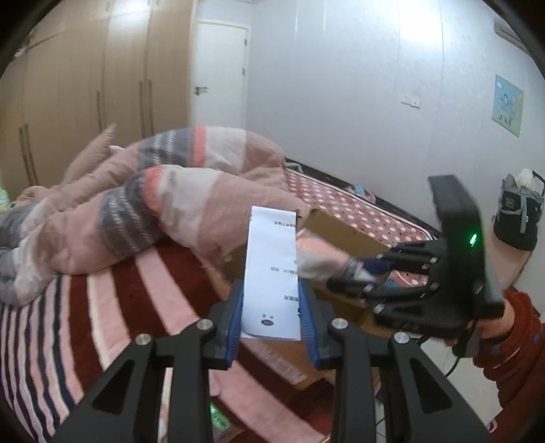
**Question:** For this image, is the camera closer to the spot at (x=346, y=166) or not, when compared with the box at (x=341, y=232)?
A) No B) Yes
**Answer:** A

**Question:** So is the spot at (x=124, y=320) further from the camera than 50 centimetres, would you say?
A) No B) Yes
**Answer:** A

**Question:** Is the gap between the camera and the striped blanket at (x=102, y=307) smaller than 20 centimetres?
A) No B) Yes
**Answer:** A

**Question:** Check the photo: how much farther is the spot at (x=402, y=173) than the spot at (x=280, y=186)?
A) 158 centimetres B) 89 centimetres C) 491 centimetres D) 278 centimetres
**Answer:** B

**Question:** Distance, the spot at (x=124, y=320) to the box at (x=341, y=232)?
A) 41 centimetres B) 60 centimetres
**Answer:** A

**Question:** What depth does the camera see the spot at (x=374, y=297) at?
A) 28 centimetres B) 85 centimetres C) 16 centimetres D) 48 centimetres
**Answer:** C

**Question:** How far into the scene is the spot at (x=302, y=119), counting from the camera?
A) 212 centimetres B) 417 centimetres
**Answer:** A

